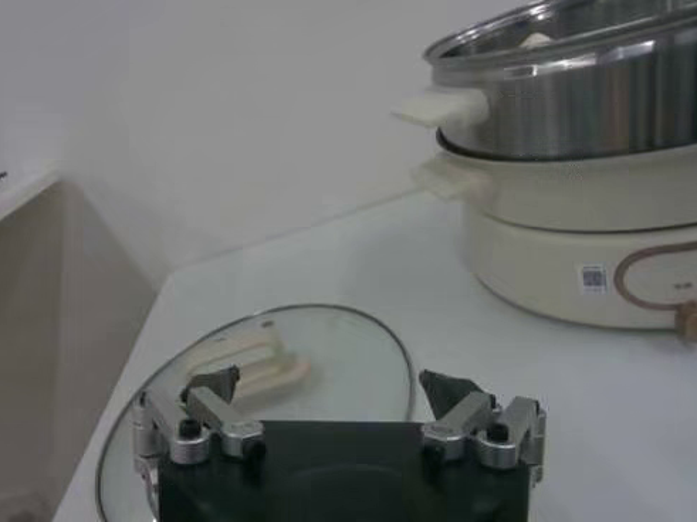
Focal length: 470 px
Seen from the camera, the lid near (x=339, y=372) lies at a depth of 17 in.
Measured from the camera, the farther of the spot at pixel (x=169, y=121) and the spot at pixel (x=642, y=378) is the spot at pixel (x=169, y=121).
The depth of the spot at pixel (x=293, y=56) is 24 in.
